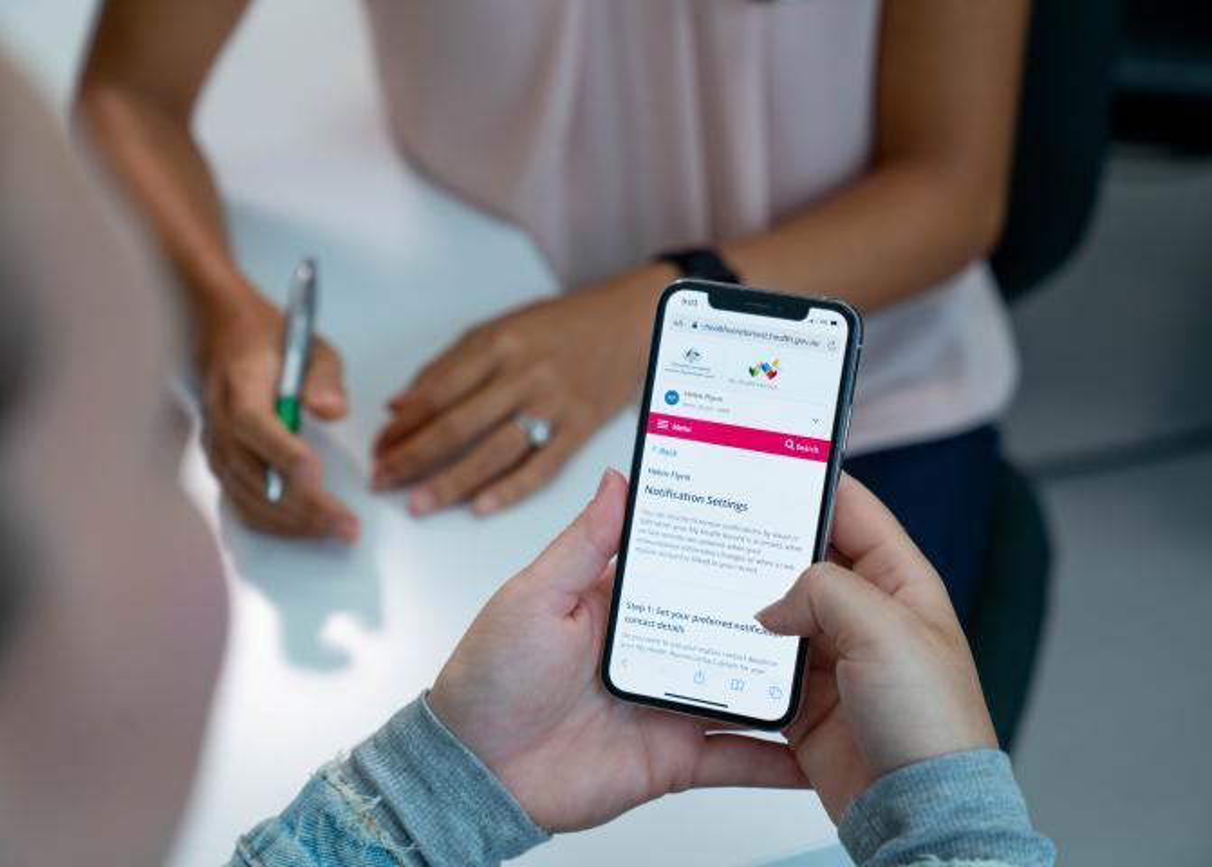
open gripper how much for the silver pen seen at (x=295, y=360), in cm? 1.1 centimeters.
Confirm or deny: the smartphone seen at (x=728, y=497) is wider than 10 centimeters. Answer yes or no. No.
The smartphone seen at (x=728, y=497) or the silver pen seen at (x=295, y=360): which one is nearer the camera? The smartphone.
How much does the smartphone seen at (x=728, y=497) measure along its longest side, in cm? 15.2 centimeters.
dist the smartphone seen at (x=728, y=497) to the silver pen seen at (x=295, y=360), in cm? 25.5 centimeters.
